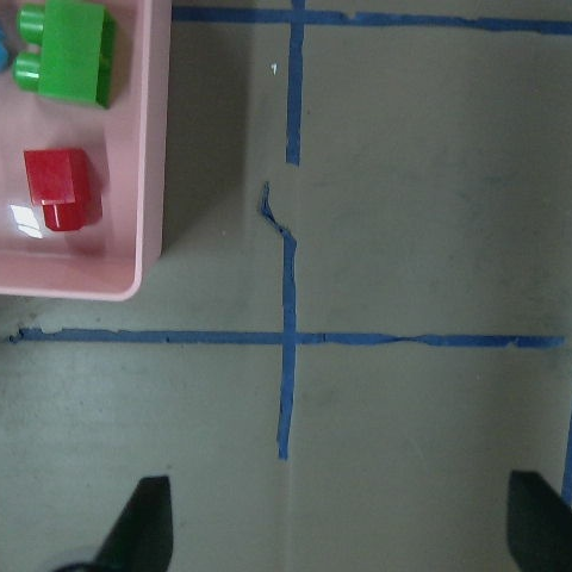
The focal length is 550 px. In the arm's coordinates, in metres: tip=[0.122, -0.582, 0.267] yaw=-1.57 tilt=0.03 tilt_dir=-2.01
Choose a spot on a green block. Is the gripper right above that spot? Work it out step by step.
Green block: pixel (74, 30)
Spot straight below the gripper: (302, 323)
Offset right in the picture ~ -0.149 m
Offset up in the picture ~ 0.206 m
Picture right, in the arm's axes = (cos(yaw), sin(yaw)) = (cos(-1.57), sin(-1.57)) = (0.001, -1.000)
Picture up, in the arm's axes = (-sin(yaw), cos(yaw)) = (1.000, 0.001)
Move = offset right * picture right + offset up * picture up = -0.149 * (0.001, -1.000) + 0.206 * (1.000, 0.001) = (0.206, 0.149) m
Goal = tip + move = (0.122, -0.582) + (0.206, 0.149) = (0.328, -0.433) m
Distance to move = sqrt(0.206**2 + 0.149**2) = 0.254 m
Lined up (within 0.02 m)? 0.254 >= 0.02, so no
